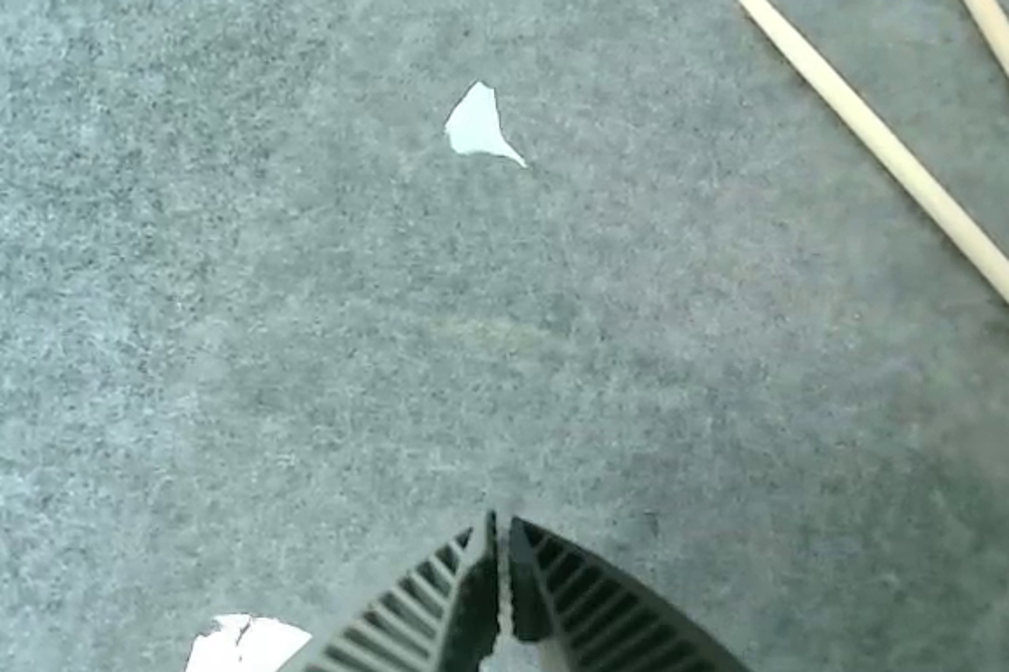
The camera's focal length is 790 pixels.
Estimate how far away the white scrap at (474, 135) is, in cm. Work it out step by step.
Actual size ≈ 1.3 cm
Opposite edges: (453, 145), (499, 125)
Size in pixels = √((499 - 453)² + (145 - 125)²) = 50 px
Distance = focal length · actual size / size in pixels = 790 · 1.3 / 50 = 20.5 cm
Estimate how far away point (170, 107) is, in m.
0.209
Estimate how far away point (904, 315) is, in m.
0.181
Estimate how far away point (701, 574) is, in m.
0.175
